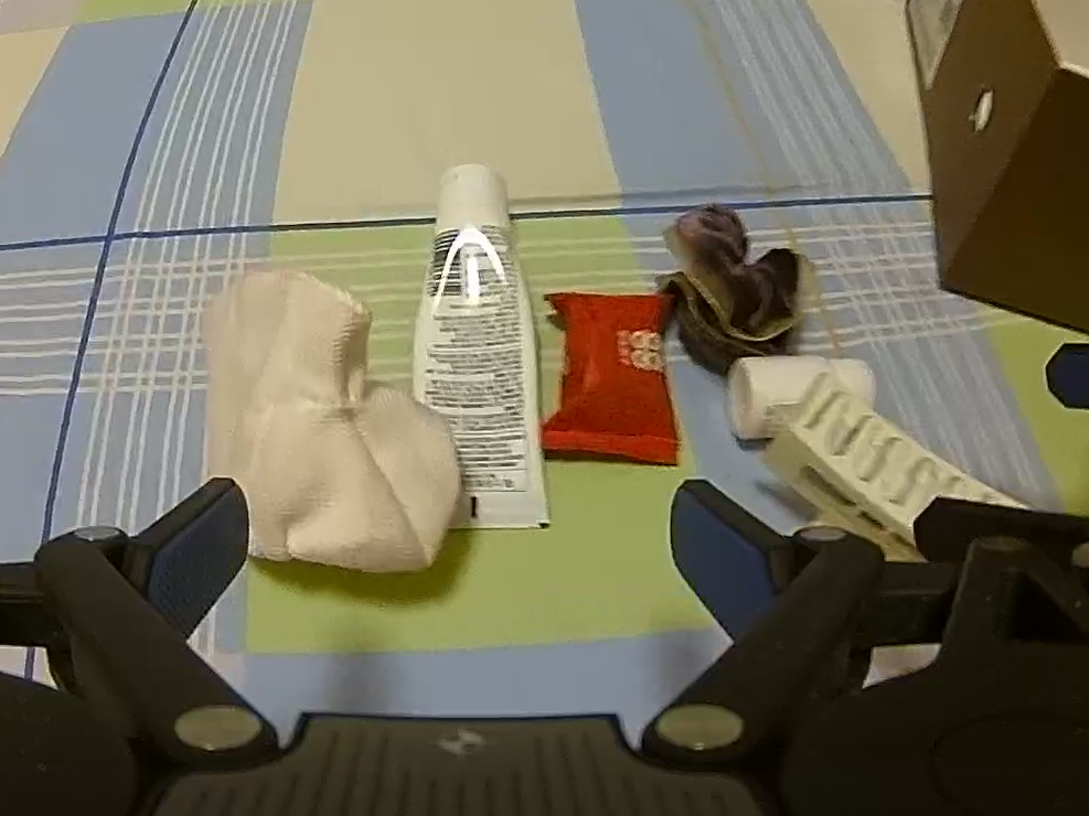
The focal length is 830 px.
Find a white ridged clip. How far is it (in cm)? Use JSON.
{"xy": [871, 463], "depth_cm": 21.5}
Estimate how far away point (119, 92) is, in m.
0.389
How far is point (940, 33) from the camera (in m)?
0.360
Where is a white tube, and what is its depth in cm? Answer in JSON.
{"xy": [473, 342], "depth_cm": 28.5}
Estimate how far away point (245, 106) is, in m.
0.379
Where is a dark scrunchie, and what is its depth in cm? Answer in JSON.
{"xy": [738, 292], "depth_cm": 26.1}
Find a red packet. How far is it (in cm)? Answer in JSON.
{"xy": [611, 392], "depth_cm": 26.4}
